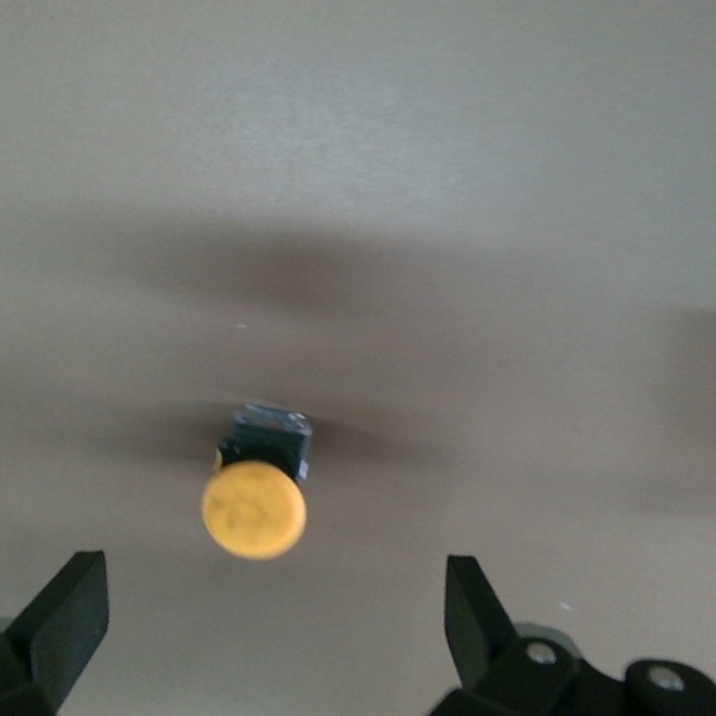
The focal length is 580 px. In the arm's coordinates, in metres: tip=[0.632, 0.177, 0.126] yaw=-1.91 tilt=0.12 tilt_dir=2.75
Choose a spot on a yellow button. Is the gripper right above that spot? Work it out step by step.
Yellow button: at (254, 507)
Going straight down, the gripper lands at: (290, 484)
Error right in the image: about -0.013 m
Error up in the image: about -0.007 m
Image right, in the arm's axes = (cos(yaw), sin(yaw)) = (cos(-1.91), sin(-1.91)) = (-0.333, -0.943)
Image up, in the arm's axes = (-sin(yaw), cos(yaw)) = (0.943, -0.333)
Move = error right * image right + error up * image up = -0.013 * (-0.333, -0.943) + (-0.007) * (0.943, -0.333) = (-0.002, 0.015) m
Goal = tip + move = (0.632, 0.177) + (-0.002, 0.015) = (0.630, 0.192) m
Distance to move = sqrt((-0.002)^2 + 0.015^2) = 0.015 m
Lined up (within 0.02 m)? 0.015 < 0.02, so yes
